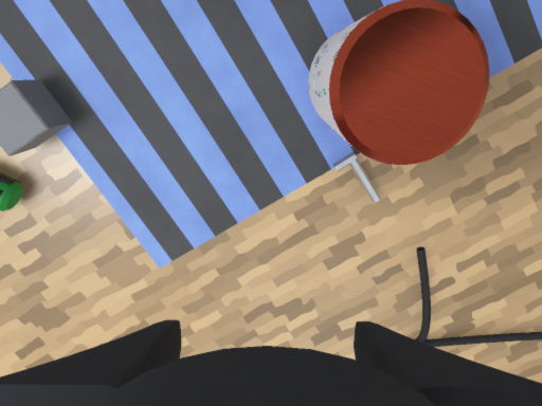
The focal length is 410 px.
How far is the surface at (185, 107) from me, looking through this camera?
About 29 cm.
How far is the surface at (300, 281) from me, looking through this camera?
About 34 cm.
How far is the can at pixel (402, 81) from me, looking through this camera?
About 18 cm.
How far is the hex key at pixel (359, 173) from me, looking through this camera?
About 30 cm.
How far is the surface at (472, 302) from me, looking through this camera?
About 35 cm.
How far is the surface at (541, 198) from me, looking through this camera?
About 32 cm.
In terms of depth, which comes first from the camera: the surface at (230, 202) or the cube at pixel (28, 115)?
The cube at pixel (28, 115).
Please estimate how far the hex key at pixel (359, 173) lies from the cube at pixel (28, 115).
About 23 cm.
